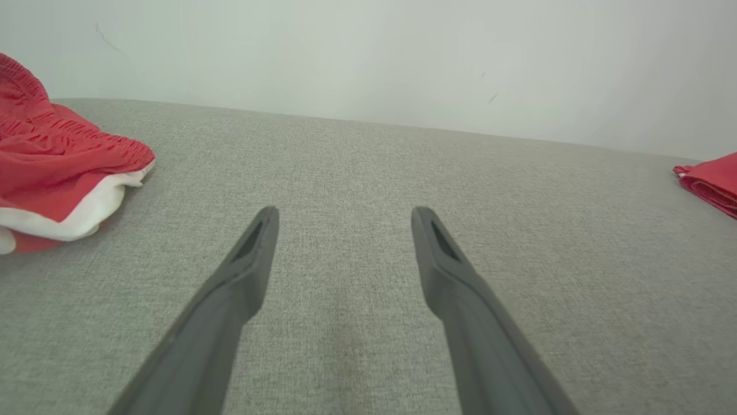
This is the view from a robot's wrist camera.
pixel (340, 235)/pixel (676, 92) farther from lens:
Pixel (676, 92)
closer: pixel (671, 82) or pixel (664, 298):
Pixel (664, 298)
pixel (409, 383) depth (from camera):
0.144 metres
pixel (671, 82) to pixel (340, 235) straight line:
0.688 metres
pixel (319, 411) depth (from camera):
0.129 metres
